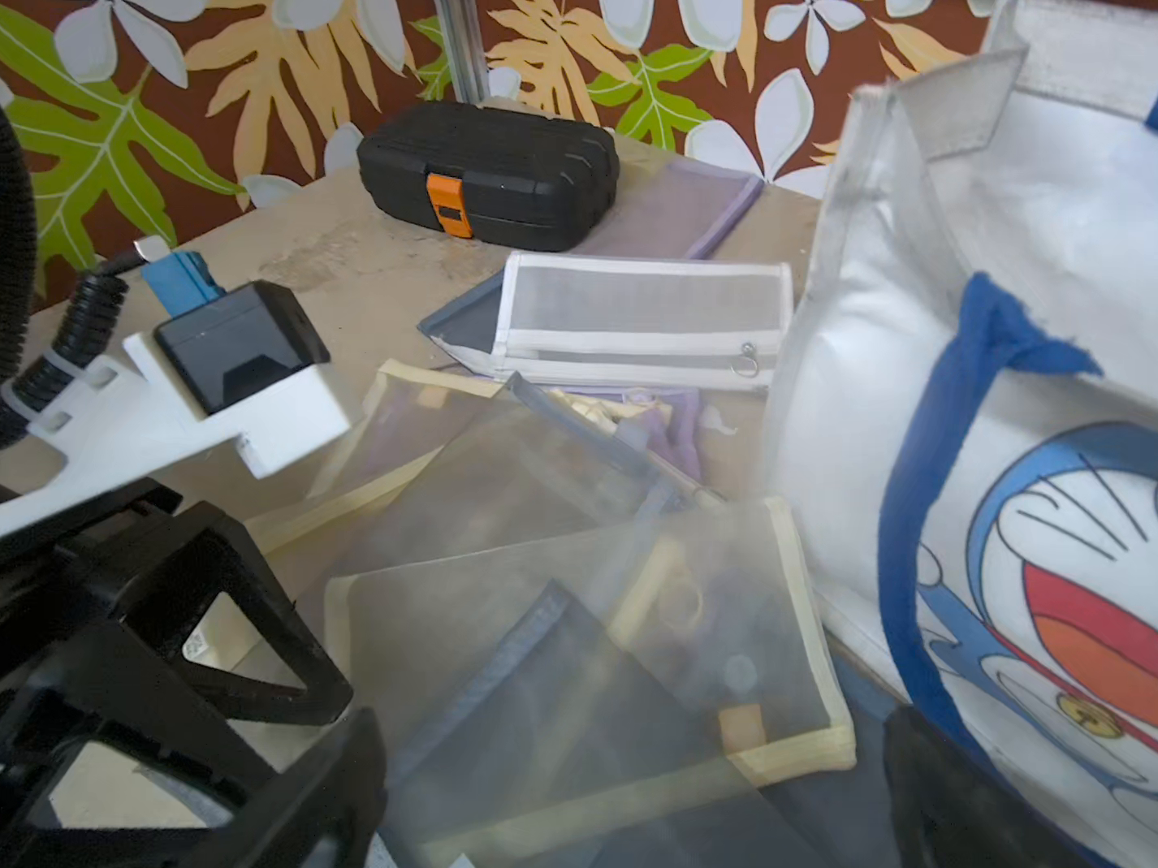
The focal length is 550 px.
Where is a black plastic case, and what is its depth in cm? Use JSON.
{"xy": [488, 171], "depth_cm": 49.5}
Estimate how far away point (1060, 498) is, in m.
0.180
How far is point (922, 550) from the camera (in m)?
0.223
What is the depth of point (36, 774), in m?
0.121
